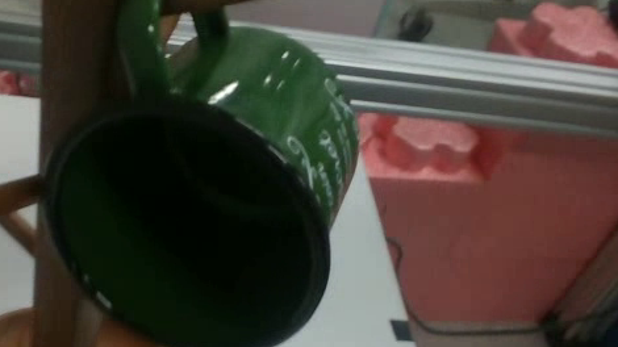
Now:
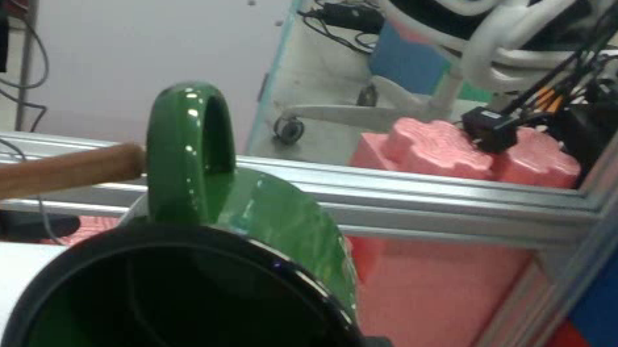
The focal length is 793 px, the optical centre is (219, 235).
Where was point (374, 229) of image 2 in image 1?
[503, 118]
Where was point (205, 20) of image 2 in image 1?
out of view
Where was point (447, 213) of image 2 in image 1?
[585, 104]
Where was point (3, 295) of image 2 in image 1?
hidden
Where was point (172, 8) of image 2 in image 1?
out of view
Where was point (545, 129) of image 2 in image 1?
out of view
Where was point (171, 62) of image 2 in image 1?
out of view
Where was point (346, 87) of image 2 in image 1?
out of view
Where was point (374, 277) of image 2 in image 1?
[498, 173]
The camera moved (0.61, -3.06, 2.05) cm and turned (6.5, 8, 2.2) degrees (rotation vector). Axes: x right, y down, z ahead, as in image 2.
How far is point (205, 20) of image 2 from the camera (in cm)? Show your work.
Same point in image 1: out of view, so can't triangulate
Depth by eye ≈ 100.6 cm
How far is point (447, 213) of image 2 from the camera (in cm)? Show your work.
Same point in image 1: (585, 104)
Lens distortion: small
Without the rotation = (585, 104) rotated by (-6.5, -8, -2.2) degrees = (451, 189)
Parallax in y = 189 - 213 = -24 px
Pixels from centre = 189 - 235 = -46 px
Depth = (focal length · move down - pixels from centre · move ahead) / parallax = (793 · (-3.06) - (-46) · 2.05) / (-24) = (-2426.58 - (-94.3)) / (-24) = -2332.28 / (-24) = 97.2 cm
